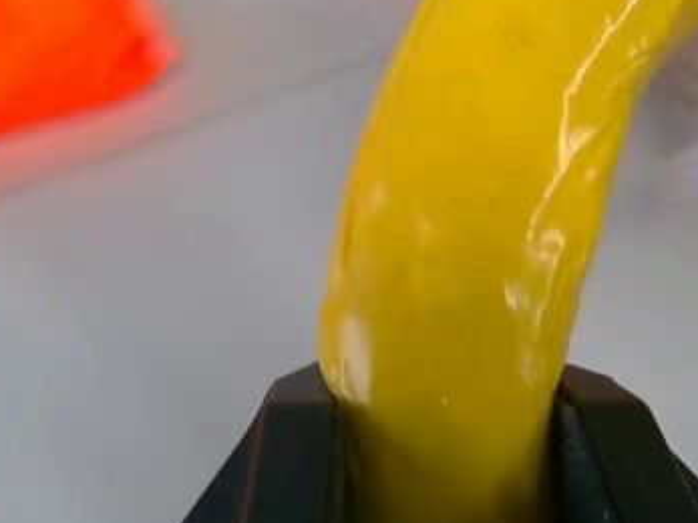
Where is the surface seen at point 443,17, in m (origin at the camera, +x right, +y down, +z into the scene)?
(0.009, -0.023, 0.077)

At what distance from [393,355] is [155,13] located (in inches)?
11.68

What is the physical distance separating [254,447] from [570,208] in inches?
1.39

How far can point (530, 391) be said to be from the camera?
0.232 feet

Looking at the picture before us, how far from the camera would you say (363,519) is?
7.1cm

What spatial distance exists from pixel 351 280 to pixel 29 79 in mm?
241

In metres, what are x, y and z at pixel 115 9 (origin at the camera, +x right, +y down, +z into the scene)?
(-0.082, -0.088, 0.288)

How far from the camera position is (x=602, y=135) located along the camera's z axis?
0.073m

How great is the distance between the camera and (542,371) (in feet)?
0.234

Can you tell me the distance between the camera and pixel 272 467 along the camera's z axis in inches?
2.56

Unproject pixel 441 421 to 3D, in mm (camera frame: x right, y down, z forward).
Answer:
(8, 14, 71)

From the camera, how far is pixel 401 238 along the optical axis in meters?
0.073

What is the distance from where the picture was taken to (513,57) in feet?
0.240

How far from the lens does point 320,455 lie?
0.066 m

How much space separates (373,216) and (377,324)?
10mm

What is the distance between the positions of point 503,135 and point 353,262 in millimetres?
18

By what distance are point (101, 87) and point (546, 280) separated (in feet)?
0.824

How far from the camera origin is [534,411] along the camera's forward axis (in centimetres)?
7.1
